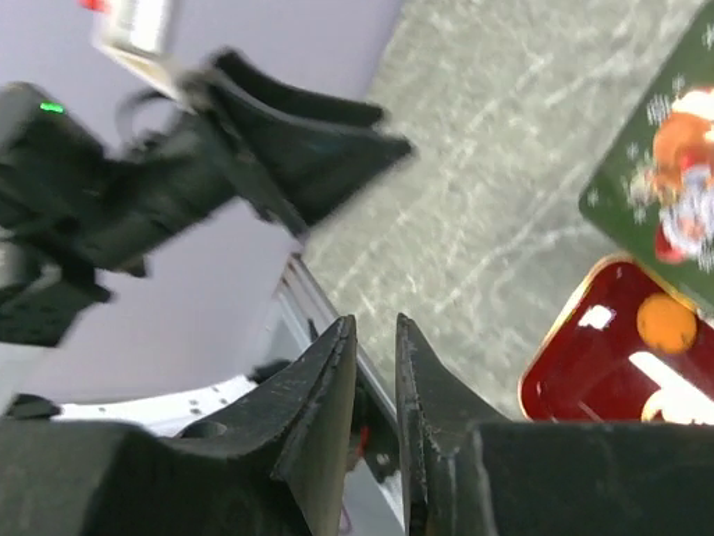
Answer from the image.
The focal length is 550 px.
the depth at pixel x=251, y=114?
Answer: Roughly 11.4 inches.
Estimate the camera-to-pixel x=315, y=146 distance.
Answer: Roughly 12.1 inches.
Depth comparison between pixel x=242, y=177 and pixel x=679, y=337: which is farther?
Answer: Pixel x=679, y=337.
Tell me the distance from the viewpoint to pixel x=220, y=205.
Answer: Roughly 13.6 inches.
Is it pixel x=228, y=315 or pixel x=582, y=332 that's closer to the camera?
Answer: Pixel x=582, y=332.
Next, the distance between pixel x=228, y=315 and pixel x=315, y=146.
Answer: Roughly 25.5 inches.
